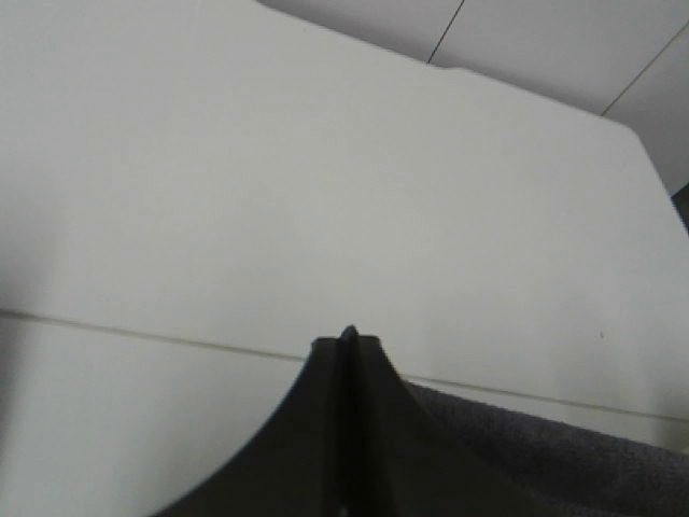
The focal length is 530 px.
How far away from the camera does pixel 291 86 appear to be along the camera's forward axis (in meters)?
0.743

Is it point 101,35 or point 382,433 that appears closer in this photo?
point 382,433

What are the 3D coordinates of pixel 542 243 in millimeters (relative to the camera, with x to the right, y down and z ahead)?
(270, 12, 721)

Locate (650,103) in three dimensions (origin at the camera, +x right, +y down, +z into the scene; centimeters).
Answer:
(58.0, -24.6, 101.0)

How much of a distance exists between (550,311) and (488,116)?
0.368 m

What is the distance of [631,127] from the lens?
3.436 feet

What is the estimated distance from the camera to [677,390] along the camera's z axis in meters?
0.638

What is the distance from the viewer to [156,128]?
23.95 inches

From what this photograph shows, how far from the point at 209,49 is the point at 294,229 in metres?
0.314

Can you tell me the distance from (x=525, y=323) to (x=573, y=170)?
0.358m

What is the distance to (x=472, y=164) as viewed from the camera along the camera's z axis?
779 millimetres

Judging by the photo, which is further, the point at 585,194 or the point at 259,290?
the point at 585,194

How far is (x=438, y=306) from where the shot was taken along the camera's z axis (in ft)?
1.938

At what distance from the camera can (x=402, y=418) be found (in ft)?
0.272

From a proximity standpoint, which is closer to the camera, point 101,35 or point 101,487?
point 101,487

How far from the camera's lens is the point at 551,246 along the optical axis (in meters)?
0.725

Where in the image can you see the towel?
(560,458)

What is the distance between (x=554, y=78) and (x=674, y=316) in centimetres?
48.4
